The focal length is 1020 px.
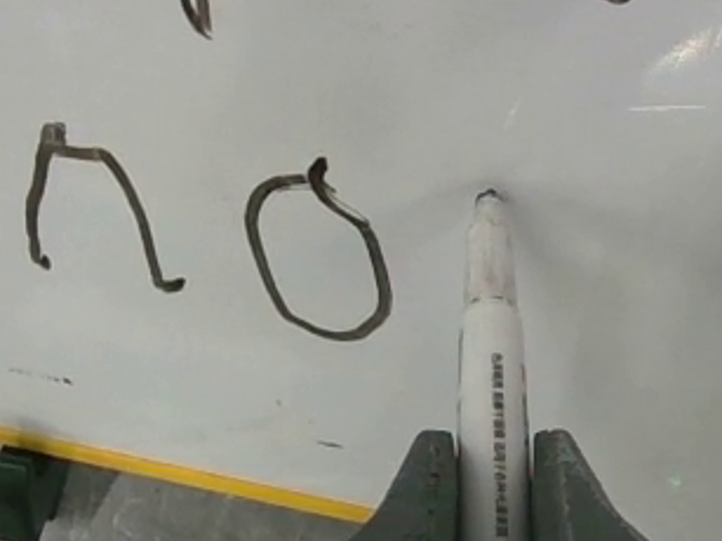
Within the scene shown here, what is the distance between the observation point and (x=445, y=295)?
199mm

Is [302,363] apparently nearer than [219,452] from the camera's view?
Yes

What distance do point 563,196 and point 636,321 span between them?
0.105ft

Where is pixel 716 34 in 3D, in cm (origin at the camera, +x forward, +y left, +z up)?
(15.0, -5.4, 3.6)

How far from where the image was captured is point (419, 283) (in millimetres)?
199

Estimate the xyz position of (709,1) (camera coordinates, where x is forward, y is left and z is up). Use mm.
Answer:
(147, -52, 40)

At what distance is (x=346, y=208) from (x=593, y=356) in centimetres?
5.8

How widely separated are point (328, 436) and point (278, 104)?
89 millimetres

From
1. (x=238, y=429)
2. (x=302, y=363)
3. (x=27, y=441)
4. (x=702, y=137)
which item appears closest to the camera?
(x=702, y=137)

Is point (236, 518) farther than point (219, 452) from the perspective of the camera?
Yes

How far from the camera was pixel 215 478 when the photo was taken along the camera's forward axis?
0.259 m

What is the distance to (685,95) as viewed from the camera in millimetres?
158

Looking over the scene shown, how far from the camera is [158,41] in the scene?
17.7 centimetres

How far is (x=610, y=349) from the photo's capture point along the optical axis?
198mm

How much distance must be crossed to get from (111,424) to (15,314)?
1.46 inches

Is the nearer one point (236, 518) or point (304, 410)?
point (304, 410)

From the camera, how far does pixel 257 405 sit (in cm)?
23.6

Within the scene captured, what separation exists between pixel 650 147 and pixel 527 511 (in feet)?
0.270

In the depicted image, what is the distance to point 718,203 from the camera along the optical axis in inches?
6.68

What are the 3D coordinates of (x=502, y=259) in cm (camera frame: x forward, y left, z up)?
(16.2, -2.3, 0.2)

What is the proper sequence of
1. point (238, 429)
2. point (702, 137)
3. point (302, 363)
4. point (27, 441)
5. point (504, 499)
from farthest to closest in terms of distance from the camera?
point (27, 441) → point (238, 429) → point (302, 363) → point (702, 137) → point (504, 499)

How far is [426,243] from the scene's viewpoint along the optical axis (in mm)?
192

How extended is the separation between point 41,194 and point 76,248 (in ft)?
0.044
